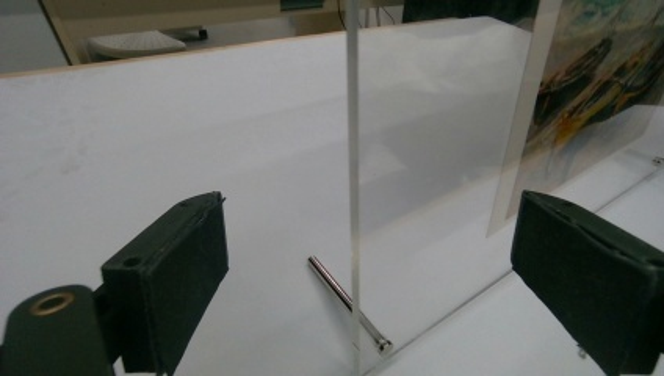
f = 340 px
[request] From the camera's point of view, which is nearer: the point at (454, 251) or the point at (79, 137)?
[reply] The nearer one is the point at (454, 251).
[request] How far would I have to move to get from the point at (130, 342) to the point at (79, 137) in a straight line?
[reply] Best guess: 28.6 cm.
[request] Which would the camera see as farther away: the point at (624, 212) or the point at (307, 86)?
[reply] It's the point at (307, 86).
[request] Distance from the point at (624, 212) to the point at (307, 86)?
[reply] 30.4 cm or so.
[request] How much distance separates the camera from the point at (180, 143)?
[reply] I'd say 28.3 cm.
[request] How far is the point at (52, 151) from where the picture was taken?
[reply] 26.5 cm.
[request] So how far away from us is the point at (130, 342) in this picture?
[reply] 6.5 cm from the camera.
